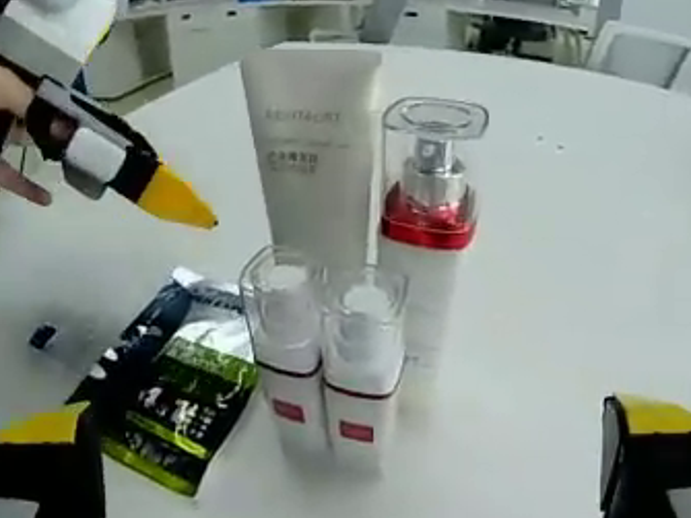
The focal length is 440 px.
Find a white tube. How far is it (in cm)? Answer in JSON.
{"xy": [308, 95], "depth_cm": 16.9}
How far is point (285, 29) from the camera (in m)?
2.804
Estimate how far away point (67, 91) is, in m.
0.211
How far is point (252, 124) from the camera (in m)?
0.182
